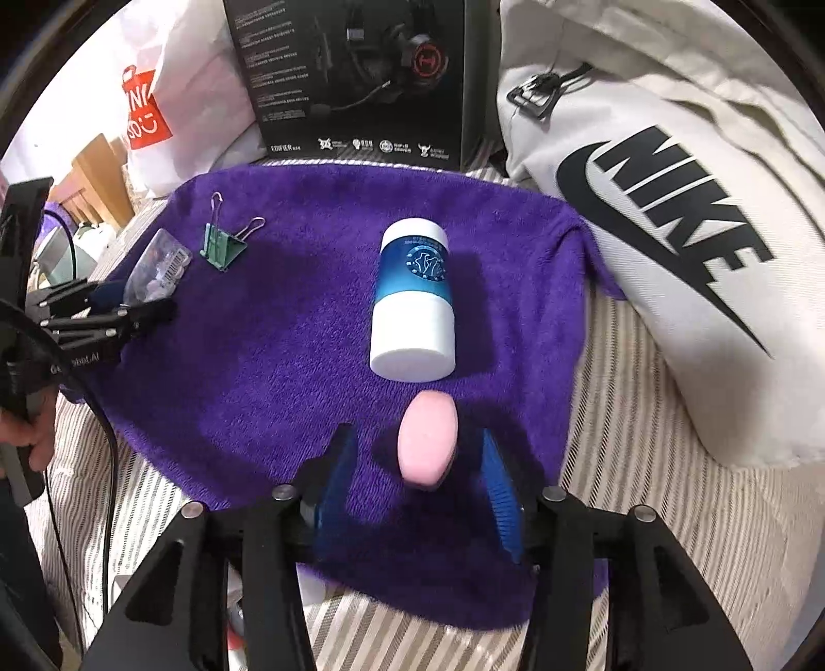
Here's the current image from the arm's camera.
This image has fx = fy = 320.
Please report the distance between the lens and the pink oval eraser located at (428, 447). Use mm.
101
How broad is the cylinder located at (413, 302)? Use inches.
1.3
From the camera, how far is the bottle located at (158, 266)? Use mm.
171
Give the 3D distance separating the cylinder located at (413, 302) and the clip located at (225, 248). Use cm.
15.2
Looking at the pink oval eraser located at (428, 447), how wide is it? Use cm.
2.0
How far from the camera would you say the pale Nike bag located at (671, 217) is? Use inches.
3.9
